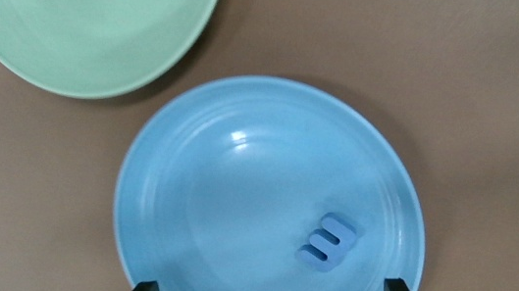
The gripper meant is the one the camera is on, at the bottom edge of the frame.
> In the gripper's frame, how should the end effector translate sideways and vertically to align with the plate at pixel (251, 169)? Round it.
0.02 m left; 0.04 m up
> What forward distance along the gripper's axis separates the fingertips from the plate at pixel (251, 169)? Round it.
0.09 m
